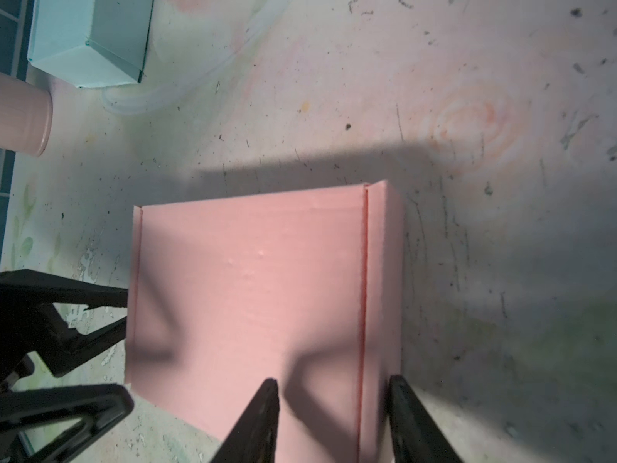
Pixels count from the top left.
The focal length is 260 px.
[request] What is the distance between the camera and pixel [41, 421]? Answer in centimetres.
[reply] 10.3 centimetres
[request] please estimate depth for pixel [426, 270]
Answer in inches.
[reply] 4.5 inches
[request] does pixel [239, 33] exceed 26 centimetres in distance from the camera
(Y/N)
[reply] N
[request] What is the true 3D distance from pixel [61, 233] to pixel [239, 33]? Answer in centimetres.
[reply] 32.9 centimetres
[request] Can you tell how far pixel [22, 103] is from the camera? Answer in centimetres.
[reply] 37.8 centimetres
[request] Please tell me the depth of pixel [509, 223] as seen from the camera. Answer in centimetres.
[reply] 9.9 centimetres
